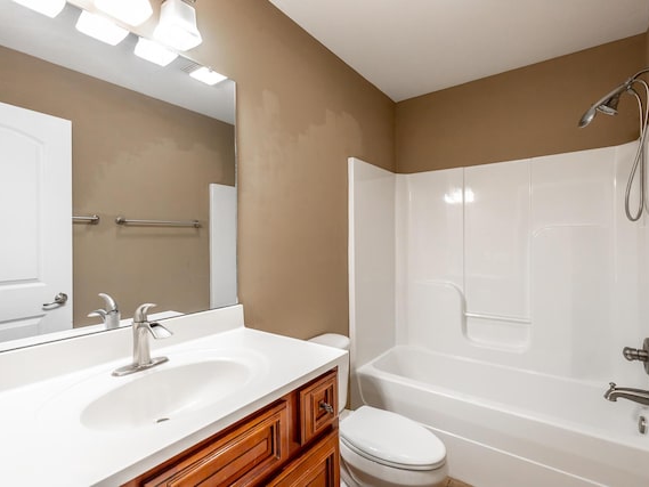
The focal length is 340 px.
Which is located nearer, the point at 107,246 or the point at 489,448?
the point at 107,246

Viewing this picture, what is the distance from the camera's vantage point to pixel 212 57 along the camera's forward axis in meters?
1.37

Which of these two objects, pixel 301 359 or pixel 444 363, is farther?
pixel 444 363

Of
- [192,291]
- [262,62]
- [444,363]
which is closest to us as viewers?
[192,291]

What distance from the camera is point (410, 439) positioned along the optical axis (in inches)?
60.5

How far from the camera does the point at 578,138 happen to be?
7.24 ft

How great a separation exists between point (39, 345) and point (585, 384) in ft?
8.98

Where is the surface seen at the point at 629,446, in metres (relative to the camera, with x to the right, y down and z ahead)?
(1.30, 0.87, 1.51)

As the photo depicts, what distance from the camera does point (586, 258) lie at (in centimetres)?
219

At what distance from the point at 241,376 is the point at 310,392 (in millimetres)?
242

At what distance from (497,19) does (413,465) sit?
2215 millimetres

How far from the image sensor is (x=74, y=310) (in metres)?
0.99

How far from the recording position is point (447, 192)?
2.64 meters

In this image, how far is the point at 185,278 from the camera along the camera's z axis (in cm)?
129

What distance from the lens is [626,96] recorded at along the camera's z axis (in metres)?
2.06

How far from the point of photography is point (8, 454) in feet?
1.86

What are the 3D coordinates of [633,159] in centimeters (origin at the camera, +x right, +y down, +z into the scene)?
(177, -48, 203)

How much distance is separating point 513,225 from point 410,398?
1.37m

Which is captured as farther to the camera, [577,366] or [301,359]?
[577,366]

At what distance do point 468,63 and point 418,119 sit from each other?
0.57m

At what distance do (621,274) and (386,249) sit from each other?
139cm

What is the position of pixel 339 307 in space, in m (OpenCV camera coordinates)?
(0.09, 0.40, 2.12)

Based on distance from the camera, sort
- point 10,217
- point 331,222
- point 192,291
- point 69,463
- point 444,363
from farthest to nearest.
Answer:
point 444,363
point 331,222
point 192,291
point 10,217
point 69,463
